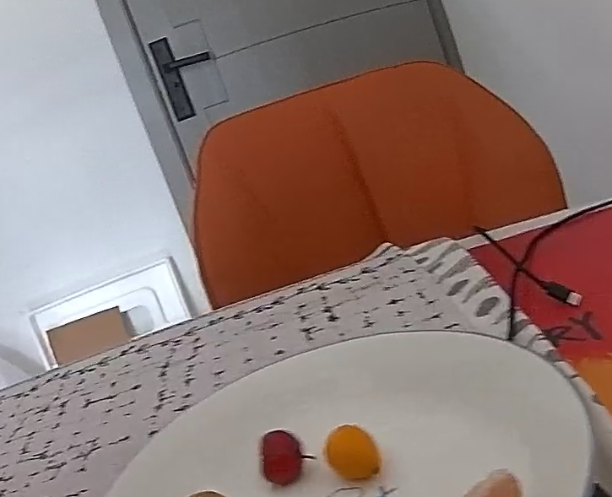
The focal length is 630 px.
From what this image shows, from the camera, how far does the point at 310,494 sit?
0.264 meters

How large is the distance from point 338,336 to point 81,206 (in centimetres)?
146.6

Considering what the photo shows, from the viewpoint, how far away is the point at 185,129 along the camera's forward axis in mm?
1689

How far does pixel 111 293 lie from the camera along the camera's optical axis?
1.762 m

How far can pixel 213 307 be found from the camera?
72.2 centimetres

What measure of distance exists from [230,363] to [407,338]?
0.545 ft

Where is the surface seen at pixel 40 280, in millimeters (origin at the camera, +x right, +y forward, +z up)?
(-784, 1754, -75)

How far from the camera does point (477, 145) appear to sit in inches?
31.35

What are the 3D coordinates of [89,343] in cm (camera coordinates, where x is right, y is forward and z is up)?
(-62.9, 174.9, -26.6)

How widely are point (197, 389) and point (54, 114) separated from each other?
4.825 ft

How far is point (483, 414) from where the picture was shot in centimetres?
26.1

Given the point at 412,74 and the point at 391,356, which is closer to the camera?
the point at 391,356

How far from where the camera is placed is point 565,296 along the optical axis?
380 millimetres

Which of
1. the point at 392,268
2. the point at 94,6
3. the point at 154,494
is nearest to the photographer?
the point at 154,494

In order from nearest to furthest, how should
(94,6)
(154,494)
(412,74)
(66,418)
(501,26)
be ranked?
1. (154,494)
2. (66,418)
3. (412,74)
4. (501,26)
5. (94,6)

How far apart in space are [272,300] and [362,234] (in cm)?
30.0

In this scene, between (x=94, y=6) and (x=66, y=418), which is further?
(x=94, y=6)

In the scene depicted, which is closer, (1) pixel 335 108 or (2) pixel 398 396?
(2) pixel 398 396

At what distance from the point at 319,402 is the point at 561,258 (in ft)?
0.809

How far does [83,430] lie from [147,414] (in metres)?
0.054

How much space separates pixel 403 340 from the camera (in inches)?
12.24

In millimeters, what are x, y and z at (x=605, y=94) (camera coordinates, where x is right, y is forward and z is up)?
(548, 1049, 303)

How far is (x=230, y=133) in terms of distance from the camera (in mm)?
806
